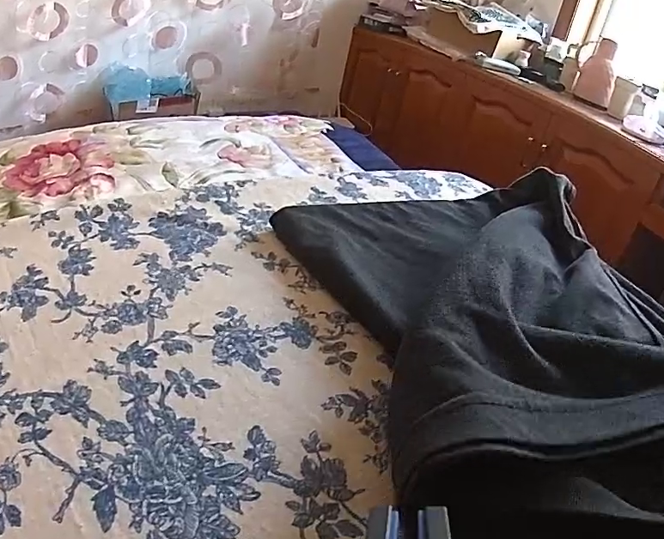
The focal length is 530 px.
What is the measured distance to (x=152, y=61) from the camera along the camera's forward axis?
186.2cm

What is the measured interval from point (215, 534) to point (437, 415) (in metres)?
0.10

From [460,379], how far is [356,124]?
7.138 ft

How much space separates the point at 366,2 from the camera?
2.12 metres

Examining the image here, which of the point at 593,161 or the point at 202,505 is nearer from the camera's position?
the point at 202,505

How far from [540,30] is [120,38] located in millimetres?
1540

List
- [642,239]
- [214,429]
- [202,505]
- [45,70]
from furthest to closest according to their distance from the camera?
[45,70] > [642,239] > [214,429] > [202,505]

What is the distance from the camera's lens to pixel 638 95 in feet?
4.56

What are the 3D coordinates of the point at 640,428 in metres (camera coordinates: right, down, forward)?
(0.134, 0.065, 0.194)

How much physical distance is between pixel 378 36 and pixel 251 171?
3.998ft

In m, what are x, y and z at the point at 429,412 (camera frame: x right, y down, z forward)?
(0.038, 0.056, 0.201)

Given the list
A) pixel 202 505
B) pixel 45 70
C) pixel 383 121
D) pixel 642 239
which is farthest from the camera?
pixel 383 121

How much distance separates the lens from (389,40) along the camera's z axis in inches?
78.54

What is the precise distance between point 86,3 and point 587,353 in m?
2.02

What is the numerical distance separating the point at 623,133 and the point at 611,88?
324 mm

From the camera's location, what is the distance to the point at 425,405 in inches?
8.08

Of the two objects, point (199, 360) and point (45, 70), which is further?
point (45, 70)

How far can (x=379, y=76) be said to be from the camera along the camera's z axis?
6.856 ft

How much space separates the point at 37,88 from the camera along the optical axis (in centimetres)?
167.2

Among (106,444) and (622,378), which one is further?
(622,378)

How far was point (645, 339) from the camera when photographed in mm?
288

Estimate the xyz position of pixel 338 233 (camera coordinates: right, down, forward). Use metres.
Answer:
(0.004, -0.024, 0.349)

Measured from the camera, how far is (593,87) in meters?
1.50
